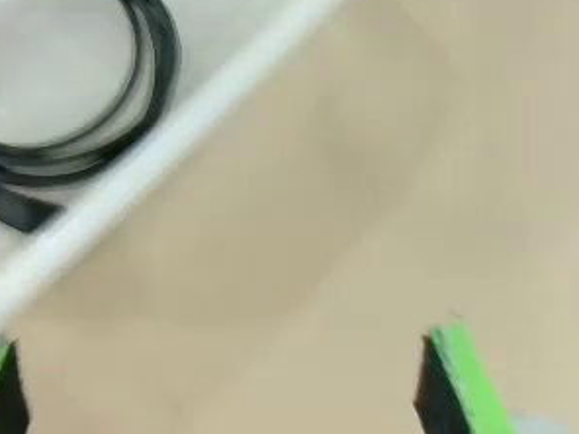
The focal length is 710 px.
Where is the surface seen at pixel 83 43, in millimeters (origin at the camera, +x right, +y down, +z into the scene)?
(-120, -101, 394)

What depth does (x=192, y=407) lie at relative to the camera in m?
0.362

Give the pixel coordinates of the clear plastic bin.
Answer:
[245, 32]

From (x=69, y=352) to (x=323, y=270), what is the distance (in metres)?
0.145

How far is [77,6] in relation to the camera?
15.70 inches

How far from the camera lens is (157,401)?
359mm

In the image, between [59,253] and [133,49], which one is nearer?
[59,253]

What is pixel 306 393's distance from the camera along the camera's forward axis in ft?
1.225

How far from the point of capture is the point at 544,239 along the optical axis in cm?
41.8

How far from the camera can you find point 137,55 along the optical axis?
38.0 cm

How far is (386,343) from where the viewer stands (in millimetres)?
387

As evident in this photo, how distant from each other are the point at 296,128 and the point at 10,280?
203 mm

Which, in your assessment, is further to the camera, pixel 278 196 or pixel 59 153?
pixel 278 196

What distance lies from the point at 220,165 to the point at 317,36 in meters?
0.104

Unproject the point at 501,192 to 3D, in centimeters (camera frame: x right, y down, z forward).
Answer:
(13.0, -1.4, 42.0)

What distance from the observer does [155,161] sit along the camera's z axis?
0.285m

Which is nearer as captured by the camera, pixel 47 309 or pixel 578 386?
pixel 47 309

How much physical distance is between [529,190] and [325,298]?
147 millimetres
